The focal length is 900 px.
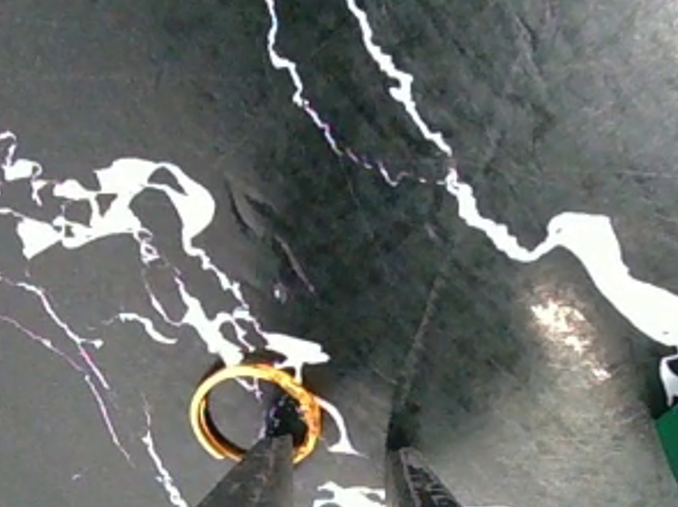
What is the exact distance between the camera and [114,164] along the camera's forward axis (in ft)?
0.434

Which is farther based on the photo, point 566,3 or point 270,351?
point 270,351

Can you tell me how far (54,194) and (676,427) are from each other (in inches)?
3.93

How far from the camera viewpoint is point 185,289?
139 mm

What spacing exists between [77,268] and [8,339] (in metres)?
0.019

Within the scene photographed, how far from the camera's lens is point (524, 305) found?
0.135 metres

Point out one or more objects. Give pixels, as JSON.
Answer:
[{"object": "small gold ring", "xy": [245, 413]}]

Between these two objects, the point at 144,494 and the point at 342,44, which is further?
the point at 144,494

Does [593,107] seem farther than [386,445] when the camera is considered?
No

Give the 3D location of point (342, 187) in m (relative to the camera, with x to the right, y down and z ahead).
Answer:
(0.001, -0.009, 0.130)

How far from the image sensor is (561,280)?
13.3cm

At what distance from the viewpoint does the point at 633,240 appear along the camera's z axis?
12.9 cm

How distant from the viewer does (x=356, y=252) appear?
13.4 cm

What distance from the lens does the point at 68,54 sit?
0.127 m

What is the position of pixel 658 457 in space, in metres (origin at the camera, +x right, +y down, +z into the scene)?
(0.052, 0.033, 0.143)

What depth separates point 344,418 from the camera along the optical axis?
0.146 meters

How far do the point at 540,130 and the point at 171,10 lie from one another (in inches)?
2.04

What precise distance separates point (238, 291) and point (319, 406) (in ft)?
0.078
